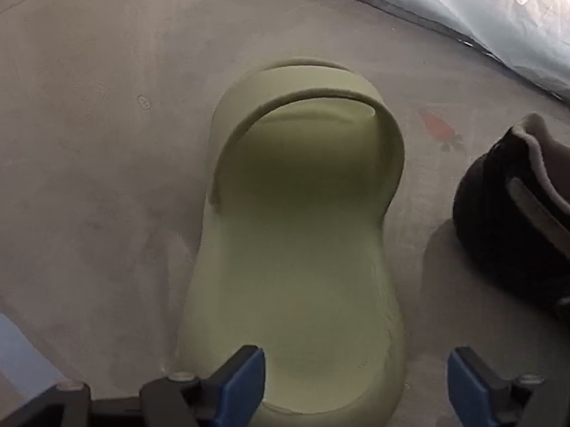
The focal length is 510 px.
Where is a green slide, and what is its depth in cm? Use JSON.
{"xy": [306, 145], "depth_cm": 28.0}
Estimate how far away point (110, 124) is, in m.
0.312
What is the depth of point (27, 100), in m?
0.307
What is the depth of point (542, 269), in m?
0.262
